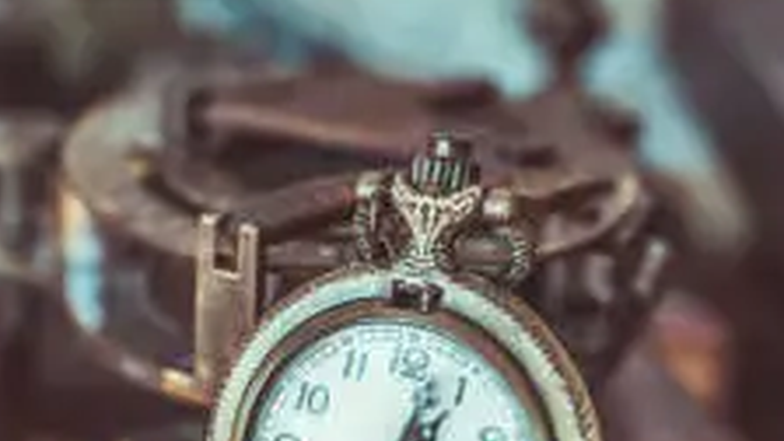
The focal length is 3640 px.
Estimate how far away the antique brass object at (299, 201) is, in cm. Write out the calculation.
Edge pixels: (55, 243), (671, 243)
Real span ≈ 8.1 cm
Span in the image = 671 - 55 = 616 px
Distance = focal length * real span / span in the image = 3640 * 8.1 / 616 = 47.9 cm
